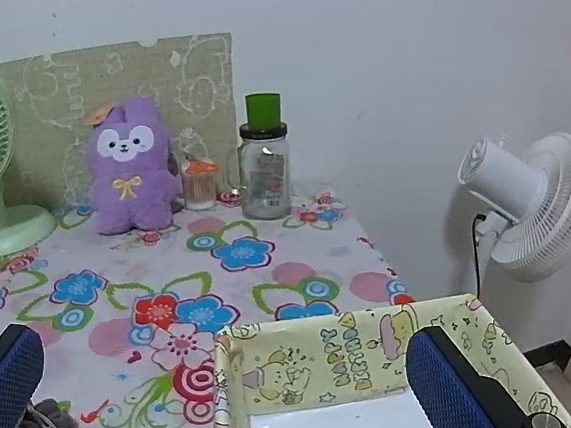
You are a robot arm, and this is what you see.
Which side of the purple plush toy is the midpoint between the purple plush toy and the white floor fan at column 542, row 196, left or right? right
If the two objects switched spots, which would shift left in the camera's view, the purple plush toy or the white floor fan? the white floor fan
